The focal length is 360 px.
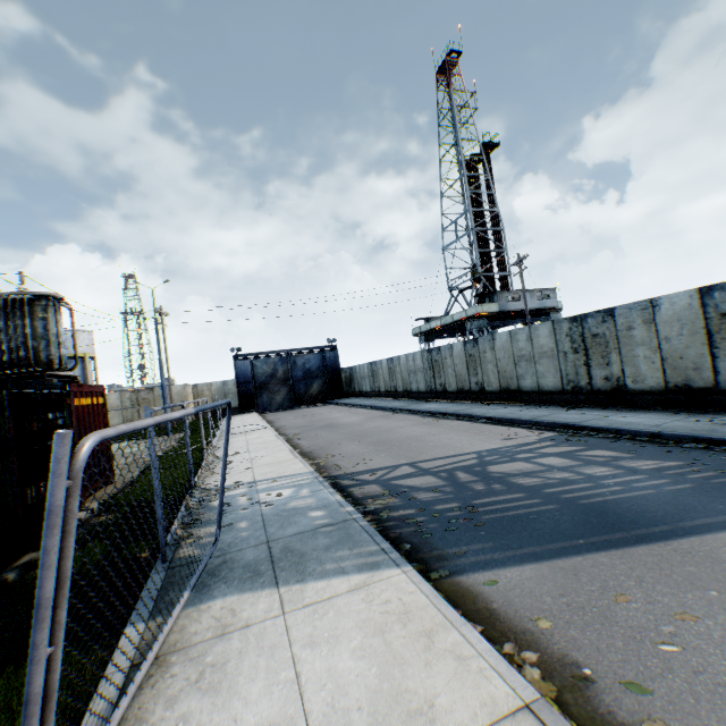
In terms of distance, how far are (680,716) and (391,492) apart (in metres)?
5.28

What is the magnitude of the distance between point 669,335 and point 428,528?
402 inches

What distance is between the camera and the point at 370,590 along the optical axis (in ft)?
12.5

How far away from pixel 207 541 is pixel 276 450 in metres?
7.29

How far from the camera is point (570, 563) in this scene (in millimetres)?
4168

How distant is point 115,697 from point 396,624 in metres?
2.30

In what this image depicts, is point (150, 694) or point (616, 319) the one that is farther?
point (616, 319)

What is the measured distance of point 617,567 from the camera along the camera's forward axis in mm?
3967

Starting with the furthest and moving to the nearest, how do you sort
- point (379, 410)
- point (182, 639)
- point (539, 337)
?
point (379, 410), point (539, 337), point (182, 639)

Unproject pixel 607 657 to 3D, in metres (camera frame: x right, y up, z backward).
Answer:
(1.92, -2.31, -2.85)

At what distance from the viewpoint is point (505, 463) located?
8.39 m

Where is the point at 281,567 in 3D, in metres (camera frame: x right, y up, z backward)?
(-1.02, -2.56, -4.54)

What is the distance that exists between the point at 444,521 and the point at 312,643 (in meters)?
3.10

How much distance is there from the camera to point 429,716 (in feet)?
7.73

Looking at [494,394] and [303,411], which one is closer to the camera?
[494,394]

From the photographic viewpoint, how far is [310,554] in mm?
4805

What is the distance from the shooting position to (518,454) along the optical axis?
29.6 feet

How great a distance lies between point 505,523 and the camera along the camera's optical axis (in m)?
5.37

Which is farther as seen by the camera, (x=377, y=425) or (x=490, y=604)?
(x=377, y=425)

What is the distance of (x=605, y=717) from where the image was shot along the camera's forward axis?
2396 mm

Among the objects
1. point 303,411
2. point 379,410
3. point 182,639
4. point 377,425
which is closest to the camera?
point 182,639

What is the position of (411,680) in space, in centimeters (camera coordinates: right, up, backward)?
(35, -231, -265)

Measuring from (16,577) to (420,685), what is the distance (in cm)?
643
